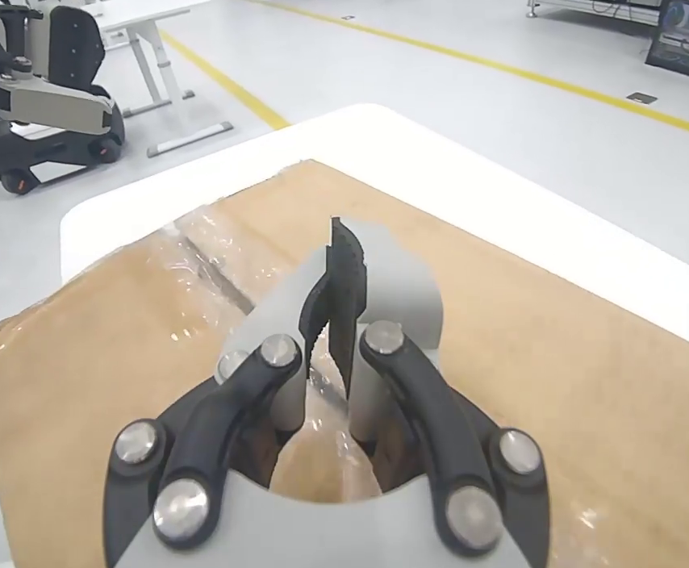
> So how far away from us is the box at <561, 402> in this picture? I need it in mm. Reply in plain English.
Seen from the camera, the box at <561, 402> lies at a depth of 144 mm.
> Check the photo: how much farther is the surface at <463, 187> than the surface at <385, 403>? I need it in mm. Reply in plain English.
Along the optical axis, the surface at <463, 187> lies beyond the surface at <385, 403> by 435 mm.
> Range to the surface at <608, 140>? I need it in mm. Reply in plain English.
From where the picture was taken, the surface at <608, 140> is about 1658 mm away.
> Need the camera-distance difference: the surface at <340, 103> minus the surface at <249, 150>. I need it in mm. Reply in plain English.
Along the optical axis, the surface at <340, 103> is offset behind the surface at <249, 150> by 1480 mm.
> how far away is the surface at <608, 140> from the box at <561, 402>
I need it in mm. Reply in plain English.
Between the box at <561, 402> and the surface at <608, 140>, the distance is 1985 mm.
> Which one's further back, the surface at <294, 54> or the surface at <603, 98>? Reply in plain English.
Comparing how far the surface at <294, 54> and the surface at <603, 98> are from the camera, the farther is the surface at <294, 54>.
> Estimate the real-world distance between the surface at <294, 54> and the surface at <249, 150>. I need it in mm. Reply in plain English.
The segment joining the surface at <294, 54> and the surface at <249, 150> has a length of 2634 mm.
